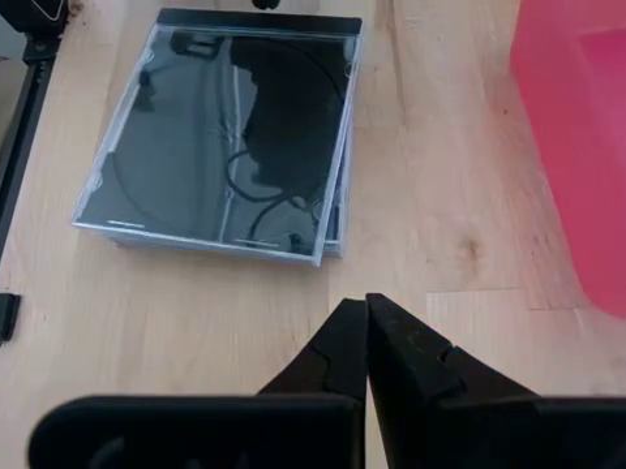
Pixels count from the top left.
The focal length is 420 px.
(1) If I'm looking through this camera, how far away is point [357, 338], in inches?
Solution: I'd say 3.1 in.
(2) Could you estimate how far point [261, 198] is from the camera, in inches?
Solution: Point [261, 198] sits about 8.3 in away.
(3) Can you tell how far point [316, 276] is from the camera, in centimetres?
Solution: 21.5 cm.
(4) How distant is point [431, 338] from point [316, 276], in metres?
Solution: About 0.138 m, straight-line.
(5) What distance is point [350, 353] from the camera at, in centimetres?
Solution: Close to 7.1 cm.
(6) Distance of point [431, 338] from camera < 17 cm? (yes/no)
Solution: yes
